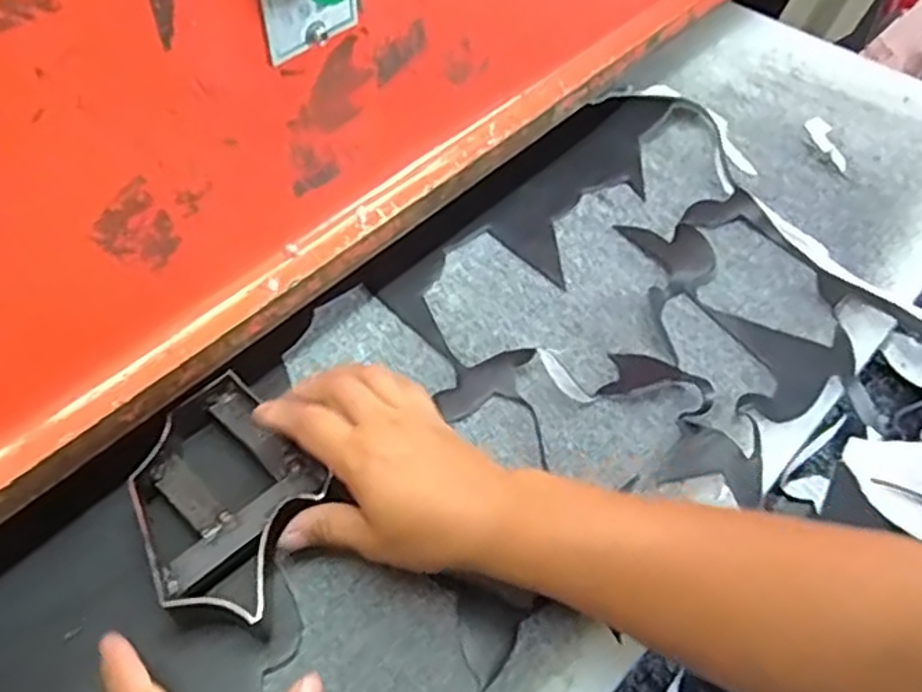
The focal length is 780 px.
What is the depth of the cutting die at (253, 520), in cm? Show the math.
Opposite edges: (278, 434), (165, 610)
Real size ~ 11.8 cm
Size in the image = sqrt((278 - 165)**2 + (610 - 434)**2) = 209 px
Distance = focal length * real size / size in the image = 780 * 11.8 / 209 = 44.0 cm
